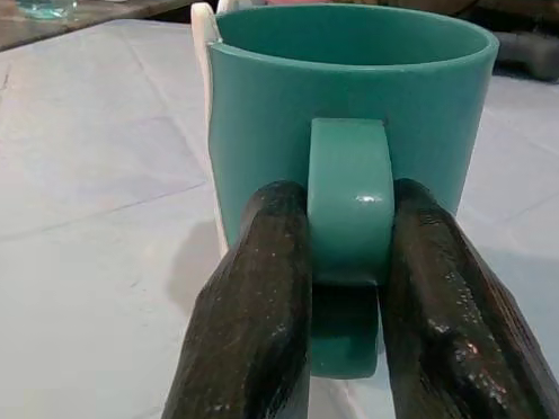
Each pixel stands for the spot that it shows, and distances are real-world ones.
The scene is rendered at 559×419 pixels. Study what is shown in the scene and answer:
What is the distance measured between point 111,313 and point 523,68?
16.12 inches

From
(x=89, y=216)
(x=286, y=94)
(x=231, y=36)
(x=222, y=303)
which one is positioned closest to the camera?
(x=222, y=303)

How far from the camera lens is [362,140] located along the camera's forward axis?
0.088 metres

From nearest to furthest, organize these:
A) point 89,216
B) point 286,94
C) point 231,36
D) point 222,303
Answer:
point 222,303 → point 286,94 → point 231,36 → point 89,216

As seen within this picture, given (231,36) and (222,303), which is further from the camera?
(231,36)

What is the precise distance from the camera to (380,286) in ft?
0.272

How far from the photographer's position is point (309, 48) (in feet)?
0.557

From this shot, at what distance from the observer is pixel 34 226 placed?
212mm

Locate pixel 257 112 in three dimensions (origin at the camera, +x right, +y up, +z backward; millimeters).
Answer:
(-5, 22, -101)

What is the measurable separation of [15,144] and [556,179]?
32.1 centimetres

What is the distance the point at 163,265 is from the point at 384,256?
0.131 meters

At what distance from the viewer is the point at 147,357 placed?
15.3cm

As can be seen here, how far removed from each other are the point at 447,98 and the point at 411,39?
0.228 feet

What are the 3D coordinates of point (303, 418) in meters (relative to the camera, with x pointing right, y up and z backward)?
(0.004, -0.034, -0.075)

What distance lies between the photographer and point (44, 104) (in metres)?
0.336

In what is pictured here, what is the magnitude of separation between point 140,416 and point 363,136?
10.4cm

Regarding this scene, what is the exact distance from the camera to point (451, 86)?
0.315 ft

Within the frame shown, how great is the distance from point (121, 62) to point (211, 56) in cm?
36.0

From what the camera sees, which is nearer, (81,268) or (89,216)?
(81,268)

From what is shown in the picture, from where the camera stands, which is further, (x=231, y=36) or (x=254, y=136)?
(x=231, y=36)

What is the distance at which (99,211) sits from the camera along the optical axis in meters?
0.222

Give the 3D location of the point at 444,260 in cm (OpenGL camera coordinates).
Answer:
(2.4, -0.7, -6.5)

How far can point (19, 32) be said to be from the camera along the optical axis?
1.636 feet
